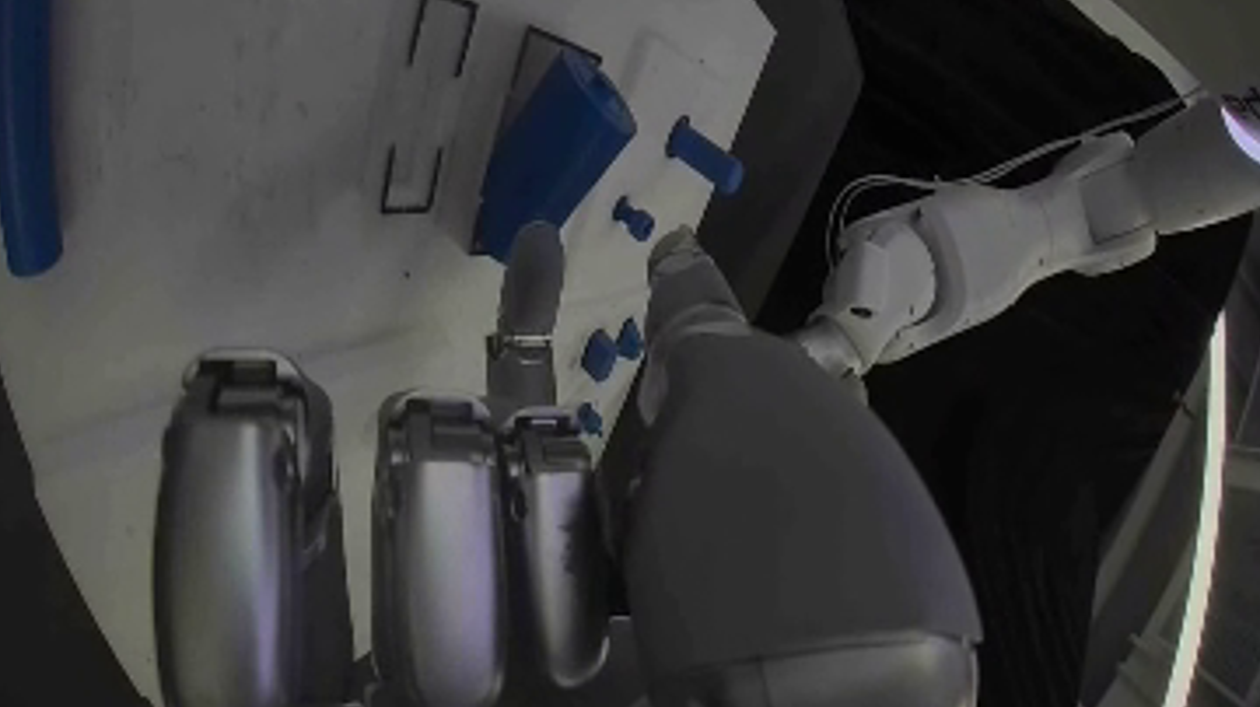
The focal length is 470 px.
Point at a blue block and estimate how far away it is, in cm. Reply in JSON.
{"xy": [579, 124], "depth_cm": 14.1}
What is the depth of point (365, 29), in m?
0.11
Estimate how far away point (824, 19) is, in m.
0.38
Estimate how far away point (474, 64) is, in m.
0.13
